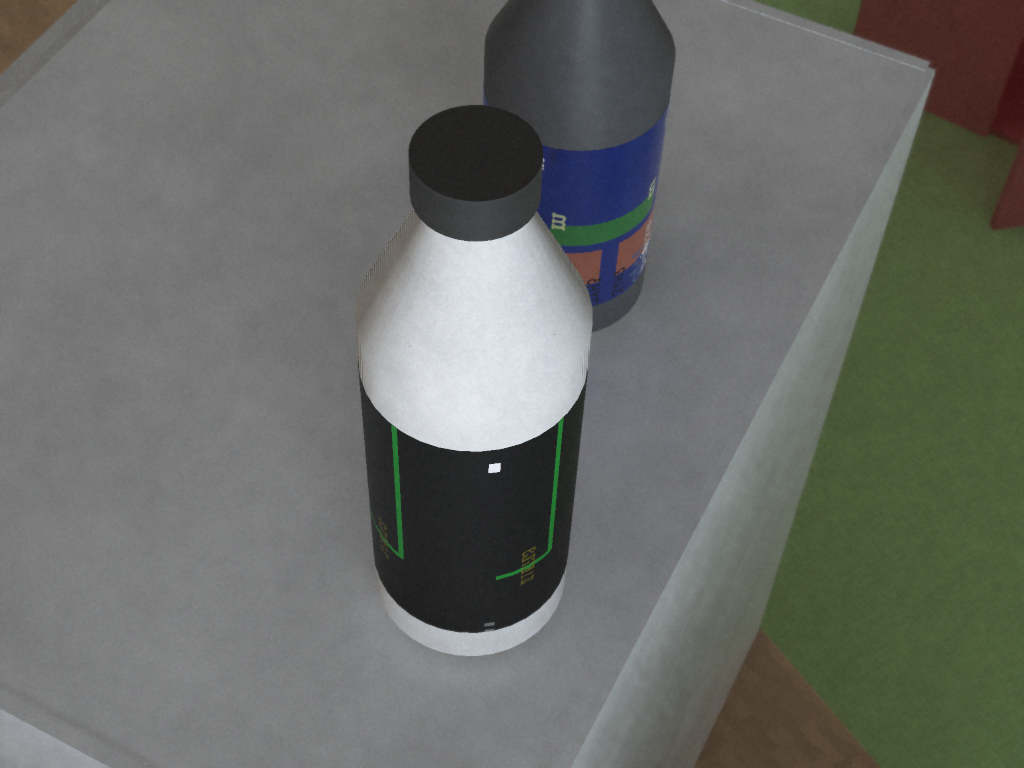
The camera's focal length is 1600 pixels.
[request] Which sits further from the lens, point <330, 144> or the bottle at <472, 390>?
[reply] Point <330, 144>.
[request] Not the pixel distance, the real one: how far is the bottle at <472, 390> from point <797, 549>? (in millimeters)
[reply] 1791 mm.
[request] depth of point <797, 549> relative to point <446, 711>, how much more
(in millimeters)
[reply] 1641 mm.
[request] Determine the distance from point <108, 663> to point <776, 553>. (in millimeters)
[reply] 503 mm.
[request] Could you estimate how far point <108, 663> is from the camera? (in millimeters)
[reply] 482 mm.
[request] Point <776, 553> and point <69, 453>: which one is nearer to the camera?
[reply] Point <69, 453>.
